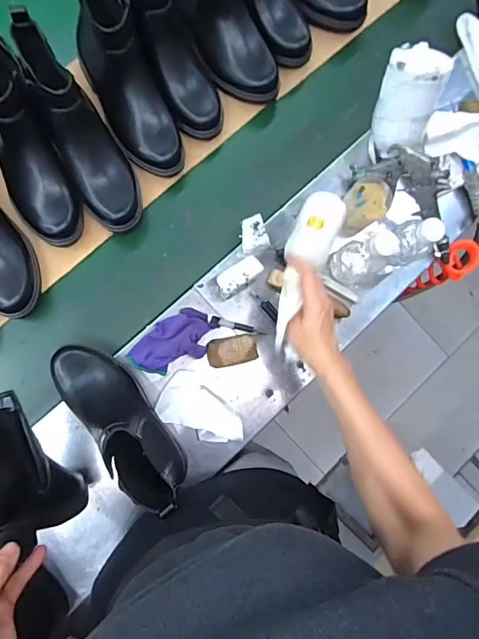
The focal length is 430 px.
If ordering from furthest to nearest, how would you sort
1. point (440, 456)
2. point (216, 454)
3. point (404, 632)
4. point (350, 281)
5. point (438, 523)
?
point (440, 456) > point (350, 281) > point (216, 454) > point (438, 523) > point (404, 632)

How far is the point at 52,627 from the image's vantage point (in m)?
0.564

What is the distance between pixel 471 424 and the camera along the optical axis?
1.535 meters

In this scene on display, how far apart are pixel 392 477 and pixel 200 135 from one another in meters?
0.570

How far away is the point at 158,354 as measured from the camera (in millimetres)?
607

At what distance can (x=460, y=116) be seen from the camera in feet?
2.362

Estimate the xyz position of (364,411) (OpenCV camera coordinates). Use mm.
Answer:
(142, 105, 485)

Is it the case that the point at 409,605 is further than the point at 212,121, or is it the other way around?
the point at 212,121

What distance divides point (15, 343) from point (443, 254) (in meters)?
0.693

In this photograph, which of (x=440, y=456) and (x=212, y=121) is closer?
(x=212, y=121)

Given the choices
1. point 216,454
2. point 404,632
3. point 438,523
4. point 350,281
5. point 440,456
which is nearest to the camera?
point 404,632

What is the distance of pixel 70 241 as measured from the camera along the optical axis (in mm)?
651

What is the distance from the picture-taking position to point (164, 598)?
0.876ft

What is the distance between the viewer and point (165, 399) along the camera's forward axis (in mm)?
624

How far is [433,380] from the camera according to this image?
158.5 centimetres

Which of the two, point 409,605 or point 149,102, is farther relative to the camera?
point 149,102

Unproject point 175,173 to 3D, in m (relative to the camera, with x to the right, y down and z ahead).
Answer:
(-0.102, -0.229, 0.698)

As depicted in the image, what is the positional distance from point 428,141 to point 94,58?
51.9 centimetres

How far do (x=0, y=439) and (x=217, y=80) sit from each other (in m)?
0.636

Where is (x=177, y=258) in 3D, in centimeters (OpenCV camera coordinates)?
(-10.0, -9.6, 69.9)

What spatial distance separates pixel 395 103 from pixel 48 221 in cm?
52.5

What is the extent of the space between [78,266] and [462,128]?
63.8 cm

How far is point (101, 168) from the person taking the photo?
627mm
